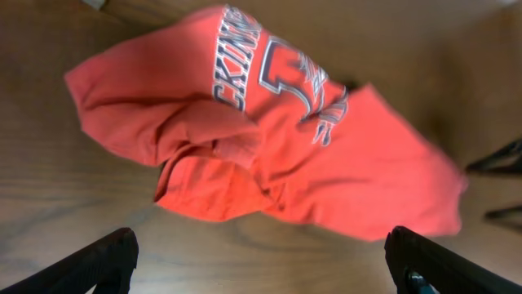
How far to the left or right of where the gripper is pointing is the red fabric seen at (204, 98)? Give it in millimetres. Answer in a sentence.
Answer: The left/right displacement of the red fabric seen at (204, 98) relative to the tool tip is 67 mm to the left.
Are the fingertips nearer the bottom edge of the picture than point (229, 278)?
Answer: No.
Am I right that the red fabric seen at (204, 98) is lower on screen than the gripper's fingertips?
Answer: No.
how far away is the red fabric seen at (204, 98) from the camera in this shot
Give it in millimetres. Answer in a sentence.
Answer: From the lens, the red fabric seen at (204, 98) is about 302 mm away.
